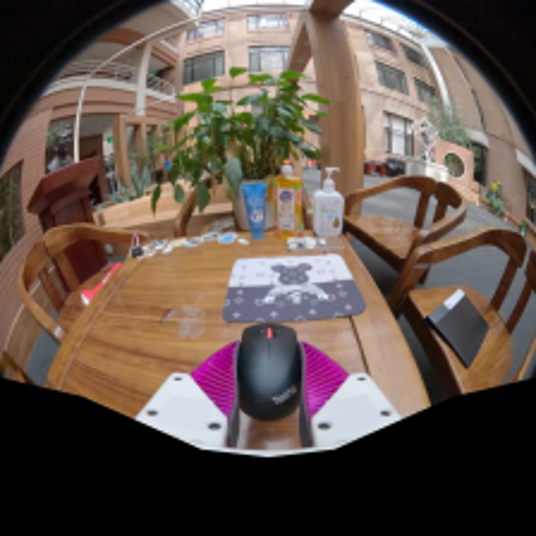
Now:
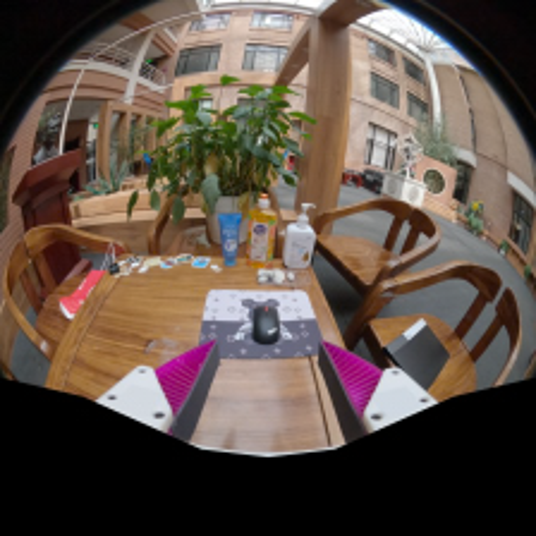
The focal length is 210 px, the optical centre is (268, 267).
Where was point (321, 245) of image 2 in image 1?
[352, 225]
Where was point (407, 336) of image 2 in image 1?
[448, 305]
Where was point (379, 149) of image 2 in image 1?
[397, 137]
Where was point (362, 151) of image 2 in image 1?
[381, 141]
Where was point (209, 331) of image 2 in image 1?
[235, 296]
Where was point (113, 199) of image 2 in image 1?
[138, 204]
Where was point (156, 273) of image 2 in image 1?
[181, 252]
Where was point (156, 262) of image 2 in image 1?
[181, 242]
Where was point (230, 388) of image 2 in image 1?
hidden
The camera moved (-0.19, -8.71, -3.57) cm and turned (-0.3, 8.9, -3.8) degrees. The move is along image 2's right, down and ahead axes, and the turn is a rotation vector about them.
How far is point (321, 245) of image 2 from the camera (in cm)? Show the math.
Match in image 1: (352, 225)
Lens distortion: too large to triangulate
Depth ≈ 122.4 cm
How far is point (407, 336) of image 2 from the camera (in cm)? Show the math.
Match in image 1: (448, 305)
Lens distortion: too large to triangulate
Depth ≈ 60.4 cm
